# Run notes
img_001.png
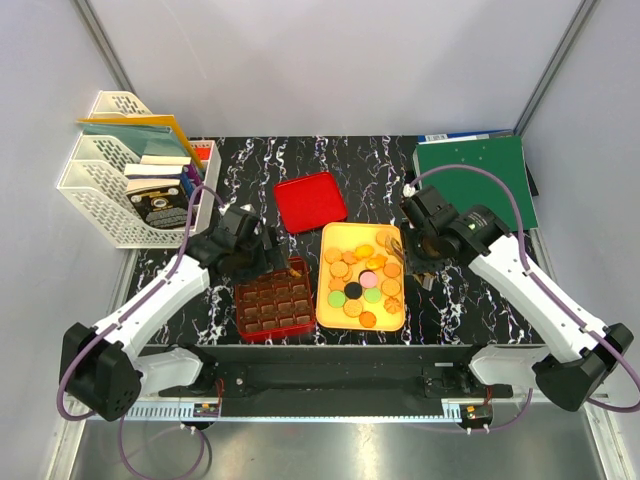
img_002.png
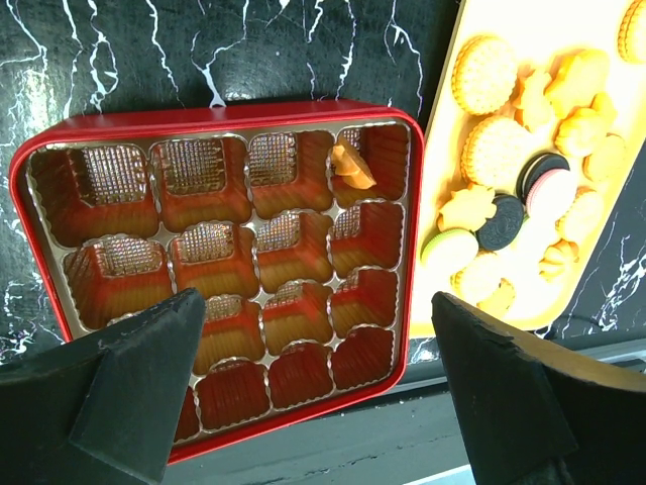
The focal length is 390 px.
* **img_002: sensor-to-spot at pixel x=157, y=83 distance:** 19.7 cm
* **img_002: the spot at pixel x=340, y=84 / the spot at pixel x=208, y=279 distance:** 13.7 cm
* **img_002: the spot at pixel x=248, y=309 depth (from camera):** 24.7 cm
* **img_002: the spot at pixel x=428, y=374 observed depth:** 39.9 cm
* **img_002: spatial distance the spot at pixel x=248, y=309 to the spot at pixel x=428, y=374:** 23.3 cm
